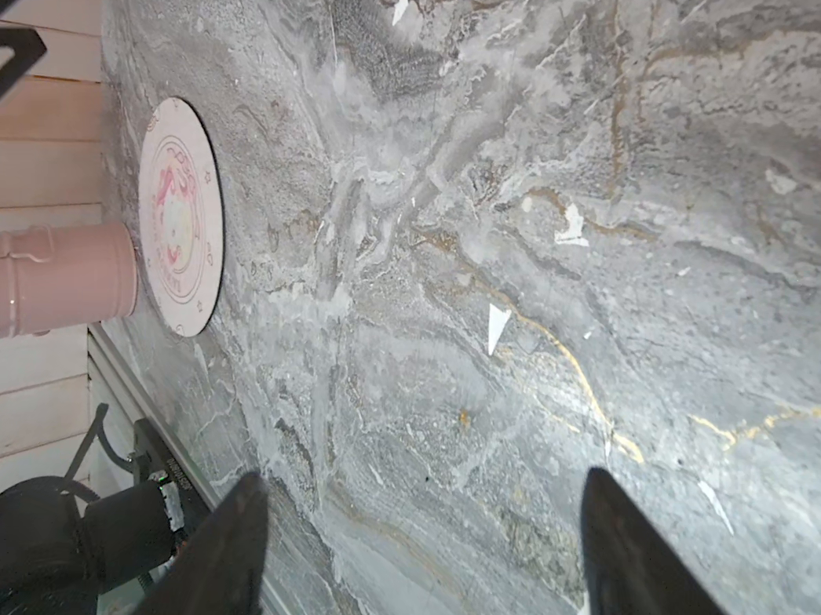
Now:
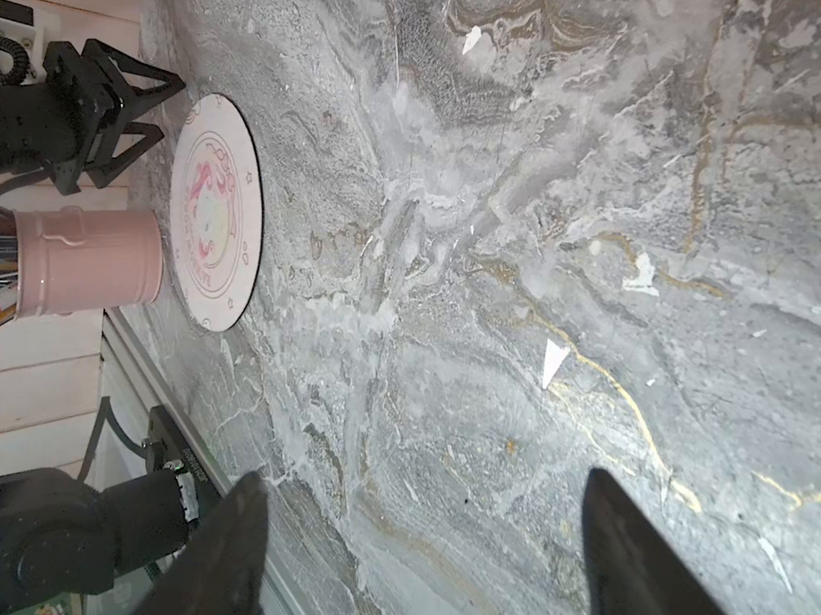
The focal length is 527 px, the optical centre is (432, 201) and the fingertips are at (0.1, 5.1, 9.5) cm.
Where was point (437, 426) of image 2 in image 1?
[395, 406]
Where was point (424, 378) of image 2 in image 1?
[380, 359]
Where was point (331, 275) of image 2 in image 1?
[289, 266]
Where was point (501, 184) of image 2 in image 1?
[437, 152]
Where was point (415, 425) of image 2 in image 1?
[375, 408]
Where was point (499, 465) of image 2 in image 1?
[455, 438]
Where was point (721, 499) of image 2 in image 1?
[661, 446]
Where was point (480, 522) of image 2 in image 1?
[441, 499]
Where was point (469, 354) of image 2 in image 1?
[420, 329]
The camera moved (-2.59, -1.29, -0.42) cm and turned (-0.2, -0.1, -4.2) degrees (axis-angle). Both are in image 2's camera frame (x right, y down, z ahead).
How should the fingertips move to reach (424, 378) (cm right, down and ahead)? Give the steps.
In image 1: (380, 359)
Lens distortion: small
Without the rotation = (380, 359) rotated by (0.2, 0.1, 4.2) degrees = (370, 353)
Parallax in x = 370 - 424 = -54 px
Pixels from centre = 370 - 432 = -62 px
Depth = (focal length × move right - pixels from centre × move ahead) / parallax = (527 × (-2.59) - (-62) × (-0.42)) / (-54) = (-1364.93 - 26.04) / (-54) = -1390.97 / (-54) = 25.8 cm
Right of the camera ≈ -0.4 cm
Down from the camera ≈ 8.0 cm
From the fingertips = (right, down, depth) - fingertips = (-0.4, 8.0, 25.8) - (0.1, 5.1, 9.5) = (-0.5, 2.9, 16.3) cm
Between the fingers? no
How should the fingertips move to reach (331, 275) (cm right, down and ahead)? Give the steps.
In image 1: (289, 266)
Lens distortion: small
Without the rotation = (289, 266) rotated by (0.2, 0.1, 4.2) degrees = (286, 254)
Parallax in x = 286 - 331 = -45 px
Pixels from centre = 286 - 432 = -146 px
Depth = (focal length × move right - pixels from centre × move ahead) / parallax = (527 × (-2.59) - (-146) × (-0.42)) / (-45) = (-1364.93 - 61.32) / (-45) = -1426.25 / (-45) = 31.7 cm
Right of the camera ≈ -6.1 cm
Down from the camera ≈ 4.1 cm
From the fingertips = (right, down, depth) - fingertips = (-6.1, 4.1, 31.7) - (0.1, 5.1, 9.5) = (-6.2, -1.0, 22.2) cm
Between the fingers? no
